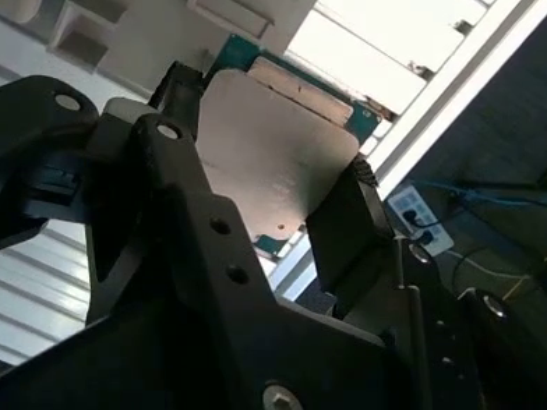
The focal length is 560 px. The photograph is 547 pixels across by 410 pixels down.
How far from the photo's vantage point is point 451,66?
1.300 feet

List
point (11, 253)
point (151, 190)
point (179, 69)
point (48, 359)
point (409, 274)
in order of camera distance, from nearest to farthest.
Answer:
point (48, 359)
point (151, 190)
point (409, 274)
point (179, 69)
point (11, 253)

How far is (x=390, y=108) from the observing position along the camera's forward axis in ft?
1.355

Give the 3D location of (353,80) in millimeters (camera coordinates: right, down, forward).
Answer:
(58, -91, 400)

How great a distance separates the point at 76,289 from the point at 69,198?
43.1 centimetres

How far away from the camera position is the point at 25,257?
0.479 meters

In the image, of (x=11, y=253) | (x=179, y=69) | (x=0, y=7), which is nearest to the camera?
(x=179, y=69)

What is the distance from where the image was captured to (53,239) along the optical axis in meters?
0.469

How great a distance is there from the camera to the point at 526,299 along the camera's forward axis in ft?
5.347

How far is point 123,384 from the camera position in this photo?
67 millimetres

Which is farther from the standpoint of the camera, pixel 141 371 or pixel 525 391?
pixel 525 391

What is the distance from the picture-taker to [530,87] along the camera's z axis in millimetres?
1293

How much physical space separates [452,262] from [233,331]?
5.174 ft

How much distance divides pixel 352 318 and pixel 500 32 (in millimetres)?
329

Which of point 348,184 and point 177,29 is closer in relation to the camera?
point 348,184

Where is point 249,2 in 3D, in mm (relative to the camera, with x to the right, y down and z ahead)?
(-16, -134, 355)

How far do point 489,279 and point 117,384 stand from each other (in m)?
1.659

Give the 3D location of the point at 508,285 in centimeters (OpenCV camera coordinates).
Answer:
(65.1, 22.0, 160.5)

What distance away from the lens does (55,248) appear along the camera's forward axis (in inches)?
18.67

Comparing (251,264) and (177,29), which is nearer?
(251,264)

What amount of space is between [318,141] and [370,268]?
36 mm

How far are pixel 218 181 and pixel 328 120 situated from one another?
1.32 inches

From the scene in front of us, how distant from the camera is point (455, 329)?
0.331 ft
